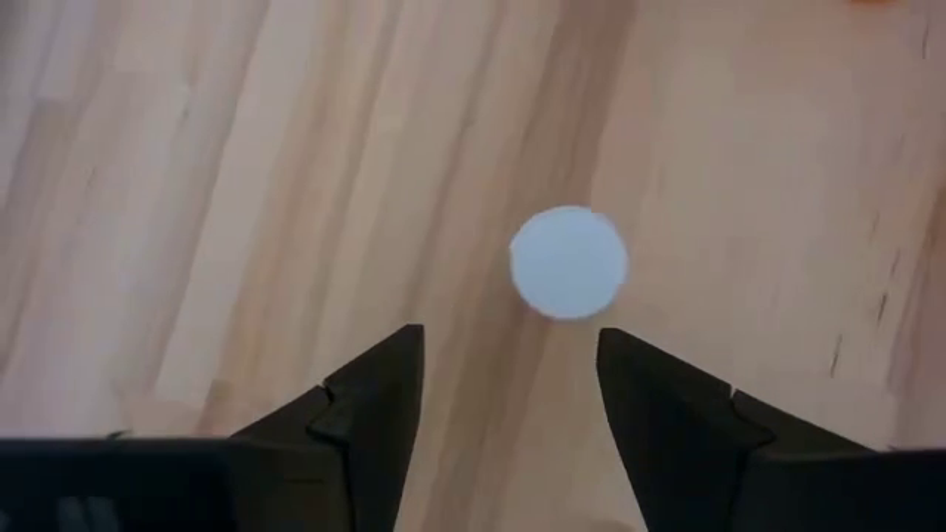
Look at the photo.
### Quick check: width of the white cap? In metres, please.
around 0.026m

